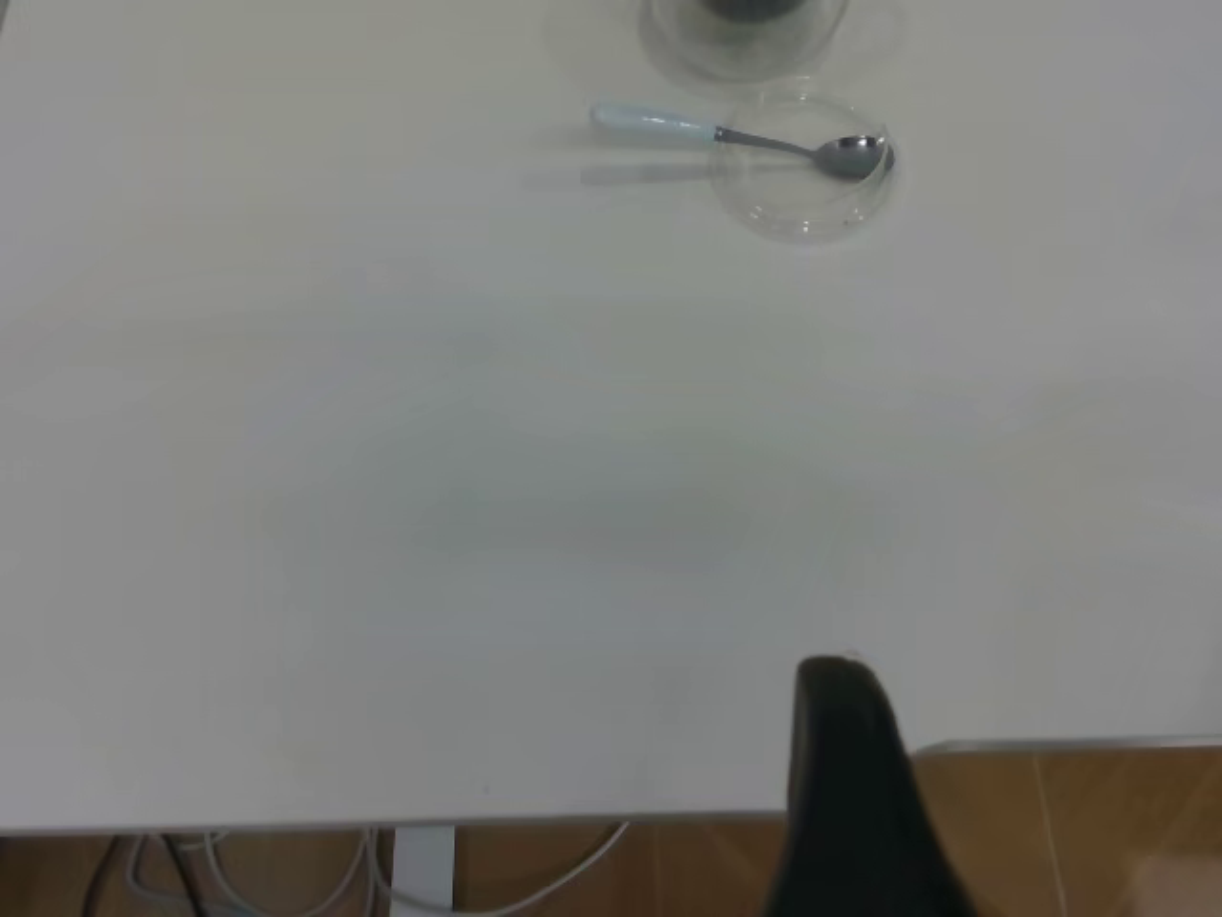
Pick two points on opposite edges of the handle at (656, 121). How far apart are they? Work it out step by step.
Physical size ~ 6.3 cm
Edge pixels: (590, 112), (715, 130)
Size in the image = sqrt((715 - 590)**2 + (130 - 112)**2) = 126 px
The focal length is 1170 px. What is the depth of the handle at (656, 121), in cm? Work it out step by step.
Distance from the camera = focal length * physical size / size in the image = 1170 * 6.3 / 126 = 58.5 cm
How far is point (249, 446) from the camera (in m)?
0.522
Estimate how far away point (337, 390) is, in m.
0.533
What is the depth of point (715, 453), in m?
0.519
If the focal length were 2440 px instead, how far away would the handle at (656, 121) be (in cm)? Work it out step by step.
Distance from the camera = focal length * physical size / size in the image = 2440 * 6.3 / 126 = 122.0 cm
